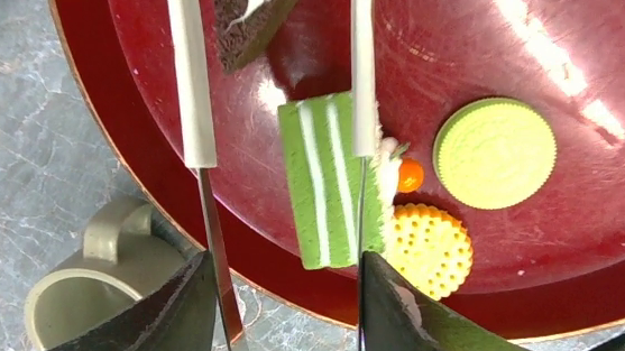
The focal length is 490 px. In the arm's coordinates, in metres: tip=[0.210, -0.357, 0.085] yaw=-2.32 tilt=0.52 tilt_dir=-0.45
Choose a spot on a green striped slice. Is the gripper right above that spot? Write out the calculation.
Green striped slice: pixel (321, 183)
Going straight down, the gripper lands at: (304, 212)
Gap right in the picture ~ 0.006 m
Gap up in the picture ~ 0.013 m
Picture right, in the arm's axes = (cos(yaw), sin(yaw)) = (cos(-2.32), sin(-2.32)) = (-0.681, -0.732)
Picture up, in the arm's axes = (-sin(yaw), cos(yaw)) = (0.732, -0.681)
Move = gap right * picture right + gap up * picture up = 0.006 * (-0.681, -0.732) + 0.013 * (0.732, -0.681) = (0.005, -0.013) m
New position = tip + move = (0.210, -0.357) + (0.005, -0.013) = (0.215, -0.370) m
Length of the move = sqrt(0.005**2 + (-0.013)**2) = 0.014 m
Lined up (within 0.02 m)? 0.014 < 0.02, so yes
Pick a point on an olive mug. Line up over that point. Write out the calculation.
Olive mug: pixel (80, 301)
Going straight down, the gripper lands at: (304, 212)
Gap right in the picture ~ -0.111 m
Gap up in the picture ~ -0.058 m
Picture right, in the arm's axes = (cos(yaw), sin(yaw)) = (cos(-2.32), sin(-2.32)) = (-0.681, -0.732)
Picture up, in the arm's axes = (-sin(yaw), cos(yaw)) = (0.732, -0.681)
Move = gap right * picture right + gap up * picture up = -0.111 * (-0.681, -0.732) + (-0.058) * (0.732, -0.681) = (0.033, 0.121) m
New position = tip + move = (0.210, -0.357) + (0.033, 0.121) = (0.243, -0.236) m
Length of the move = sqrt(0.033**2 + 0.121**2) = 0.125 m
Lined up already (within 0.02 m)? 0.125 >= 0.02, so no
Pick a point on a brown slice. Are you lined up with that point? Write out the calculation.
Brown slice: pixel (254, 3)
Going straight down, the gripper lands at: (304, 212)
Gap right in the picture ~ -0.012 m
Gap up in the picture ~ 0.073 m
Picture right, in the arm's axes = (cos(yaw), sin(yaw)) = (cos(-2.32), sin(-2.32)) = (-0.681, -0.732)
Picture up, in the arm's axes = (-sin(yaw), cos(yaw)) = (0.732, -0.681)
Move = gap right * picture right + gap up * picture up = -0.012 * (-0.681, -0.732) + 0.073 * (0.732, -0.681) = (0.062, -0.041) m
New position = tip + move = (0.210, -0.357) + (0.062, -0.041) = (0.272, -0.398) m
Length of the move = sqrt(0.062**2 + (-0.041)**2) = 0.074 m
Lined up (within 0.02 m)? 0.074 >= 0.02, so no
